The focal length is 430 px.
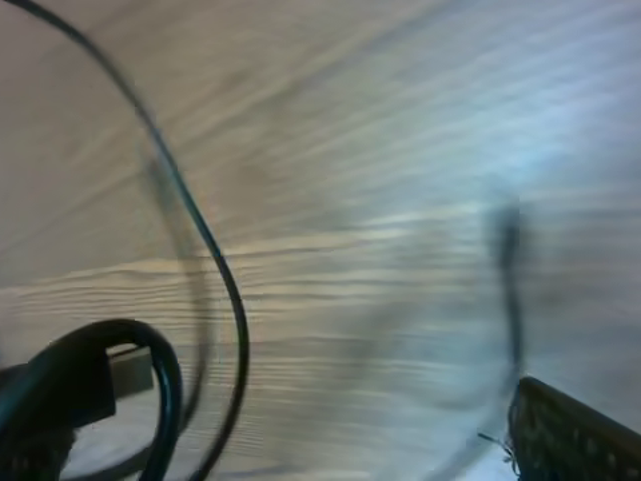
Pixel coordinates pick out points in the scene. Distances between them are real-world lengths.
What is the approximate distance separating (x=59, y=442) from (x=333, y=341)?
21.9cm

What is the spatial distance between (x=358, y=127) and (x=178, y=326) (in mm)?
212

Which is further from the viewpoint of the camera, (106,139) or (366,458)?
(106,139)

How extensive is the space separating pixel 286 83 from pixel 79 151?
219 millimetres

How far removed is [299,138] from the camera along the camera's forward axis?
289 millimetres

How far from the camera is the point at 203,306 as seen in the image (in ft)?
1.101

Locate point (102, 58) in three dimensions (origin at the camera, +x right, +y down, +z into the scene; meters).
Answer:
(-0.188, -0.157, 0.362)

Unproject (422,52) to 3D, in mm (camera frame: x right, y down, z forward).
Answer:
(59, -109, 252)

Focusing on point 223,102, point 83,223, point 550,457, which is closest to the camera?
point 550,457

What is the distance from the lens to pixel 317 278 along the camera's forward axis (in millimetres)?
292

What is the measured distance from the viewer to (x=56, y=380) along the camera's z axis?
0.083 metres

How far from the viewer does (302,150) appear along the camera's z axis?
28.9 centimetres

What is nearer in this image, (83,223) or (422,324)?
(422,324)

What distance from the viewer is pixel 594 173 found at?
0.728 ft

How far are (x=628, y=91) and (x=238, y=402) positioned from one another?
31.1 centimetres

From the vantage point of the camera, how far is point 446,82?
248 mm

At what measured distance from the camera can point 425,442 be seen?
27.0 cm

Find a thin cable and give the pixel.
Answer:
(229, 278)
